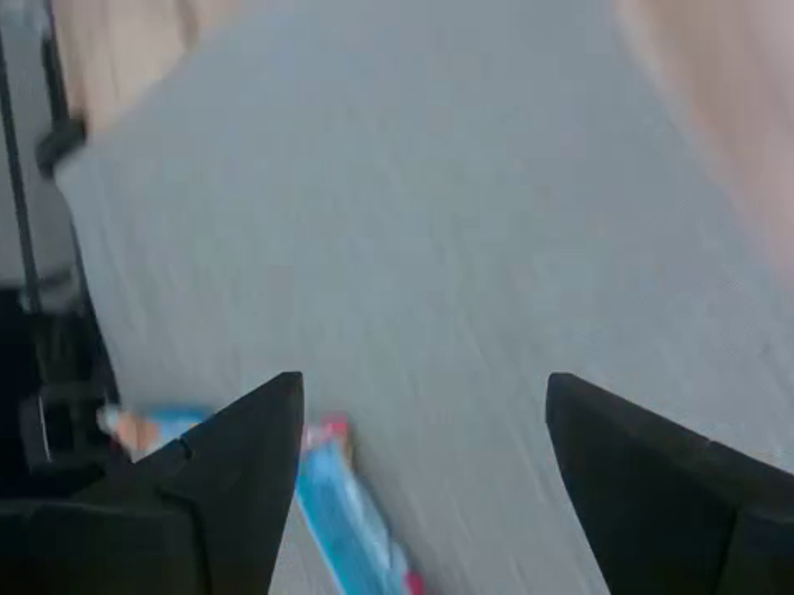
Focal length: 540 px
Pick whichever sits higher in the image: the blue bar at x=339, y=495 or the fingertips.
In the image, the fingertips appear higher than the blue bar at x=339, y=495.
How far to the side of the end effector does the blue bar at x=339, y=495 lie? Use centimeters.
3 centimetres left, roughly.
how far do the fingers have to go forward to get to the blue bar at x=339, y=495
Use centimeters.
12 centimetres or so.
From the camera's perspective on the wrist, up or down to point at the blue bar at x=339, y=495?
The gripper should go down.
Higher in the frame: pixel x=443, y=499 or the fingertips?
In the frame, the fingertips appear higher than pixel x=443, y=499.
